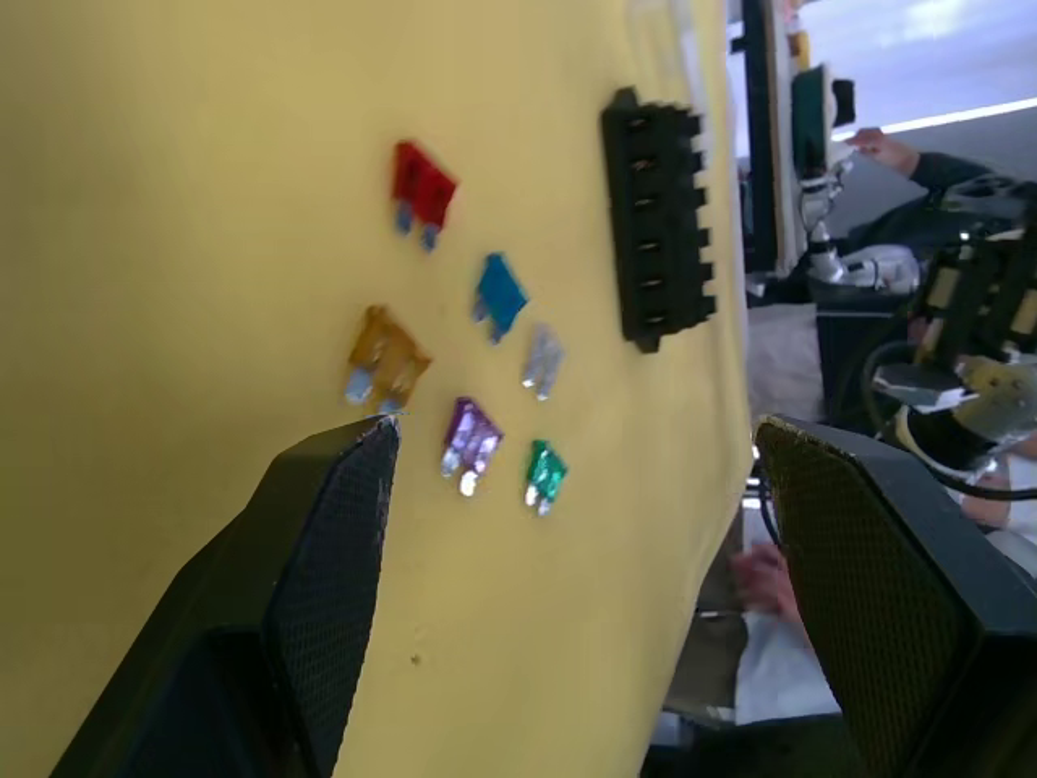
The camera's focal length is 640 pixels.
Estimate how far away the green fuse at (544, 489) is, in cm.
19.4
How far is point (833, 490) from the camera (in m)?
0.079
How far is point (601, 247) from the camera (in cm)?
24.9
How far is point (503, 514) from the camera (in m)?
0.167
